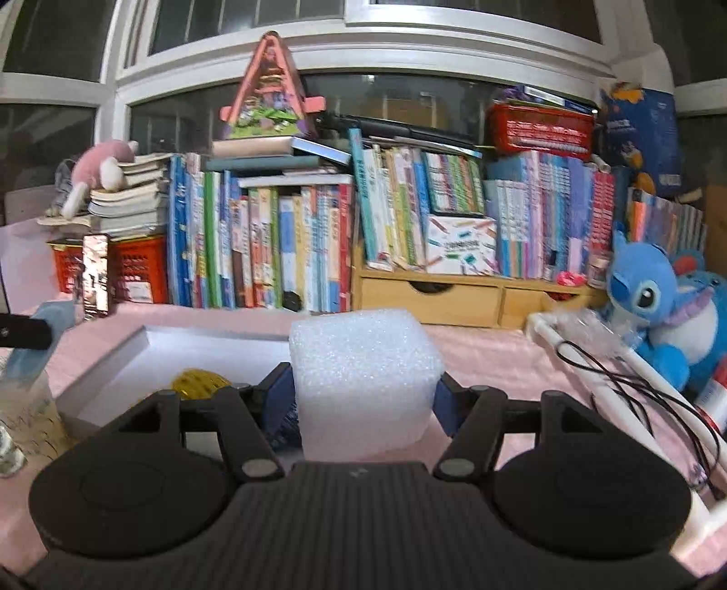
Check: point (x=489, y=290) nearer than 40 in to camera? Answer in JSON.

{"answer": true}

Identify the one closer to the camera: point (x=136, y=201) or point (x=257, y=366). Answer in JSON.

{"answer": "point (x=257, y=366)"}

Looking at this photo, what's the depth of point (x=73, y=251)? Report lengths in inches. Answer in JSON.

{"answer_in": 21.9}

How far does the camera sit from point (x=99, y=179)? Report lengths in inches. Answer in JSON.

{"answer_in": 20.7}

